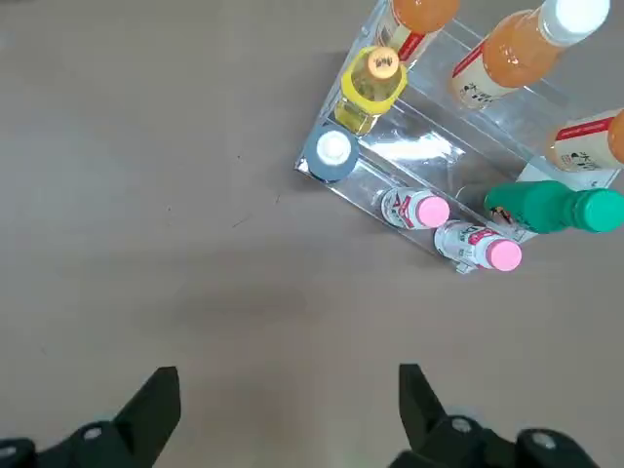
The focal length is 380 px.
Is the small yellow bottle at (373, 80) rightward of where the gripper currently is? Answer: yes
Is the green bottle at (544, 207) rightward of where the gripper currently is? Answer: yes
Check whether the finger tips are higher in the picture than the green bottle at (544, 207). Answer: No.
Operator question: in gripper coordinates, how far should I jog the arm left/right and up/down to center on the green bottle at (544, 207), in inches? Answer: The gripper should go 10.8 in right and 2.2 in up.
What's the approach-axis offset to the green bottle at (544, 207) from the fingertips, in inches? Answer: Around 11.3 in forward.
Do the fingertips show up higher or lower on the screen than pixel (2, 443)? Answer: The fingertips are higher in the shot.
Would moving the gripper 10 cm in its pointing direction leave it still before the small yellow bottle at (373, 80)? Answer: yes
